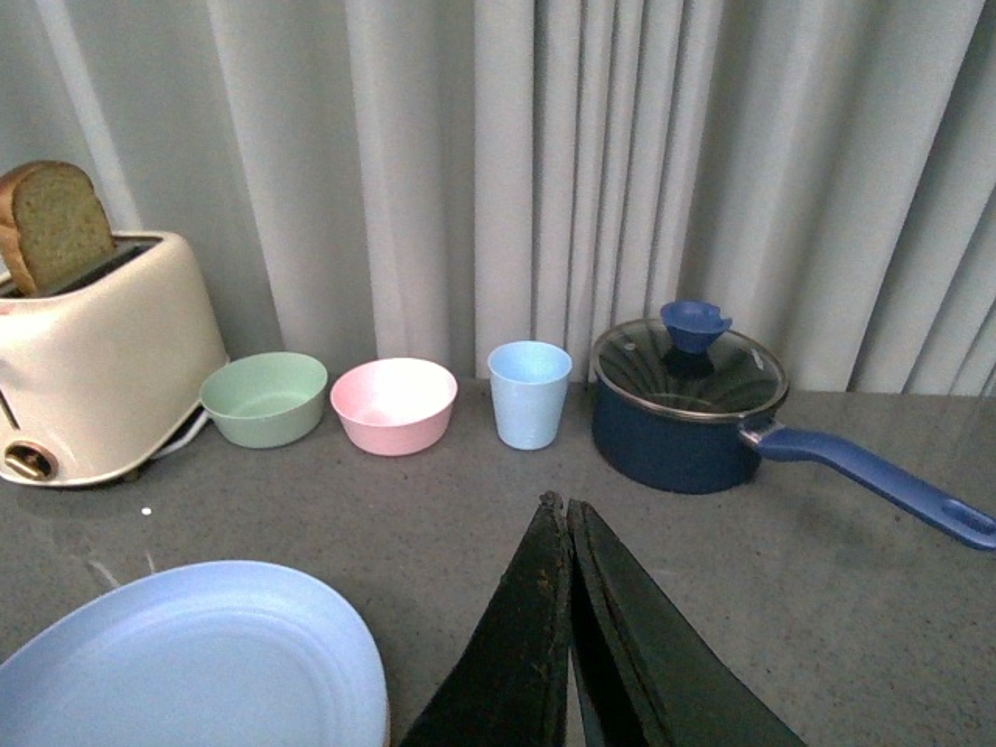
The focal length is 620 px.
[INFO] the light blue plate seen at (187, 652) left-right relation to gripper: Left.
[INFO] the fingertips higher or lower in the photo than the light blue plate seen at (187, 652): Higher.
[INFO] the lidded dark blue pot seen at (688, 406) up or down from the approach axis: Down.
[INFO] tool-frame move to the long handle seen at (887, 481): 24.8 centimetres to the right / 19.1 centimetres down / 24.3 centimetres forward.
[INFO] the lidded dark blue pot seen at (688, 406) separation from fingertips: 41.8 centimetres.
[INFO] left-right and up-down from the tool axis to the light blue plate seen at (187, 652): 19.8 centimetres to the left / 26.1 centimetres down.
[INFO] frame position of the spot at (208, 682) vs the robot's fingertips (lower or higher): Lower.
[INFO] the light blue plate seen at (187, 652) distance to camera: 37.4 centimetres.
